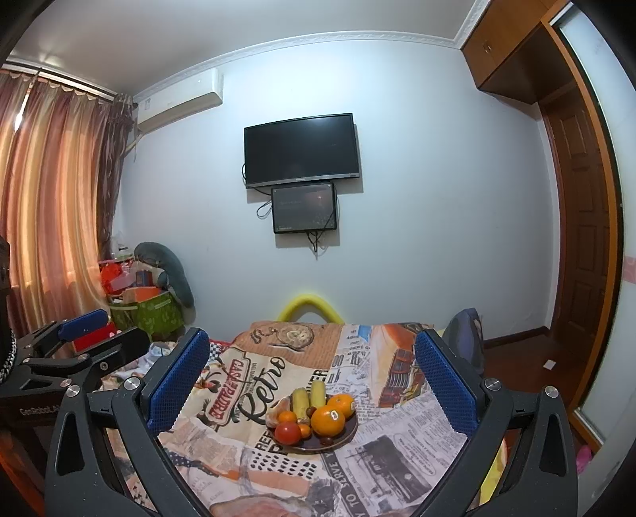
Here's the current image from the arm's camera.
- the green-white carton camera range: Not in the image.
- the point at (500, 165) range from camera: 1303 mm.
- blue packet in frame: No.
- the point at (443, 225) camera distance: 1441 mm.
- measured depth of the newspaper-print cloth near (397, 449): 346 mm.
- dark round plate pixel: (350, 434)
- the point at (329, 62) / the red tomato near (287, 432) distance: 2063 mm.
